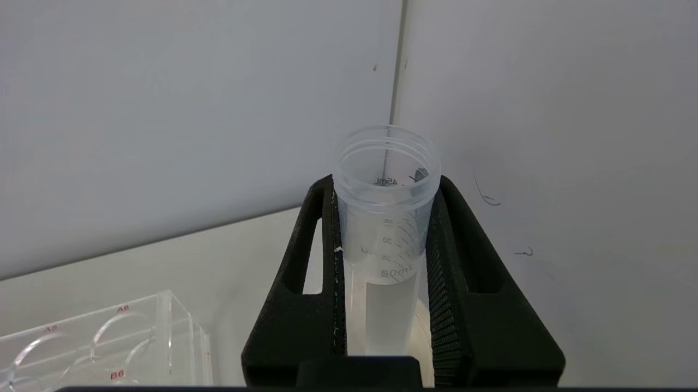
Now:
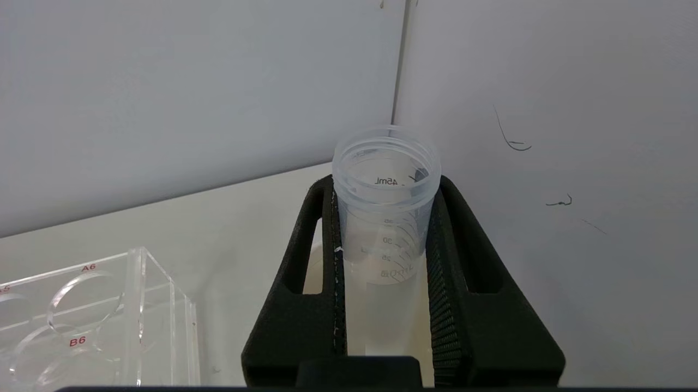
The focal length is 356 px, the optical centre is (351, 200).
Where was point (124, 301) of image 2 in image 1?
[155, 338]
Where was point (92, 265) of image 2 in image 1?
[126, 307]
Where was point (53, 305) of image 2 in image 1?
[94, 341]
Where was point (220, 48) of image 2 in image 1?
[234, 110]
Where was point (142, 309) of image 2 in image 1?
[170, 344]
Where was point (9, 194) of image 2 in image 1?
[43, 234]
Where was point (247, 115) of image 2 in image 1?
[255, 162]
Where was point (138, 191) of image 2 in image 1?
[156, 229]
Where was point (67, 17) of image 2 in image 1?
[108, 92]
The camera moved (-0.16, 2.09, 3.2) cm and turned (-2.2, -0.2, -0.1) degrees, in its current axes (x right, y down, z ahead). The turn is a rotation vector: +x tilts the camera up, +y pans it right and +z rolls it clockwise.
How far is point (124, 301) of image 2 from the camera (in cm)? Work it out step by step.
Match in image 1: (155, 338)
Lens distortion: small
With the camera's turn undone = (155, 338) rotated by (2.2, 0.2, 0.1) degrees = (159, 322)
Shift in x = 159 - 124 = 35 px
Pixels from centre = 159 - 351 = -192 px
Depth = (focal length * move right - pixels from centre * move ahead) / shift = (356 * (-0.16) - (-192) * 3.2) / 35 = (-56.96 - (-614.4)) / 35 = 557.44 / 35 = 15.9 cm
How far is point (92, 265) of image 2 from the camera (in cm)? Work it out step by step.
Match in image 1: (126, 307)
Lens distortion: small
With the camera's turn undone = (126, 307) rotated by (2.2, 0.2, 0.1) degrees = (130, 292)
Shift in x = 130 - 92 = 38 px
Pixels from centre = 130 - 351 = -221 px
Depth = (focal length * move right - pixels from centre * move ahead) / shift = (356 * (-0.16) - (-221) * 3.2) / 38 = (-56.96 - (-707.2)) / 38 = 650.24 / 38 = 17.1 cm
